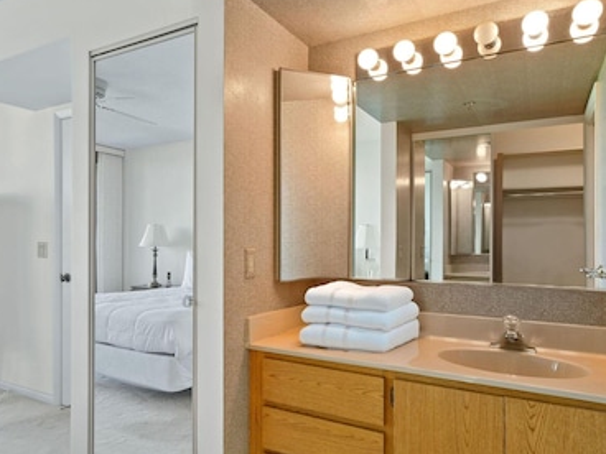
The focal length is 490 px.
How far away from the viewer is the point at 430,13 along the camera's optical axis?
232 centimetres

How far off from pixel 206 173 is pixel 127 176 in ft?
1.66

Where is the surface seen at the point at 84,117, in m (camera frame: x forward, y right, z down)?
(2.24, -1.05, -0.52)

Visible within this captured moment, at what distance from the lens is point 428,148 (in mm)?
2401

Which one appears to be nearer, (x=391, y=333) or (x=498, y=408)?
(x=498, y=408)

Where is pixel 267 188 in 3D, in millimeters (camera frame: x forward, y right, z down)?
(2202, -170, -170)

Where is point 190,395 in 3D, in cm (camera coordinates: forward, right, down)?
(200, -49, 72)

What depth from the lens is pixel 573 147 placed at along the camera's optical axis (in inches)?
84.8

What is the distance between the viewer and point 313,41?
255 centimetres

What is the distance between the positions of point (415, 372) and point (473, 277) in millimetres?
715

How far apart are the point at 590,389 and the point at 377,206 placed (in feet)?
3.87

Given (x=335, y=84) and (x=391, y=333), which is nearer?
(x=391, y=333)

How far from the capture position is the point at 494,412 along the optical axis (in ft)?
5.31

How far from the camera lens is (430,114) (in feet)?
7.84

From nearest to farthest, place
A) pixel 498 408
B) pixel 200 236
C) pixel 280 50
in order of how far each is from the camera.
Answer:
pixel 498 408
pixel 200 236
pixel 280 50

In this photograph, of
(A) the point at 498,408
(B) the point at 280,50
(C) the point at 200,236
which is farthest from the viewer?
(B) the point at 280,50

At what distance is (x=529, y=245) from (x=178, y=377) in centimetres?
158

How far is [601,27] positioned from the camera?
2071mm

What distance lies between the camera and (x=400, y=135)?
8.04ft

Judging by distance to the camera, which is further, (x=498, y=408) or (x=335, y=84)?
(x=335, y=84)

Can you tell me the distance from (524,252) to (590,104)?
0.61 meters

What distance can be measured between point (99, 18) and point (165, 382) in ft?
5.70

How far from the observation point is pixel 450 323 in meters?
2.28
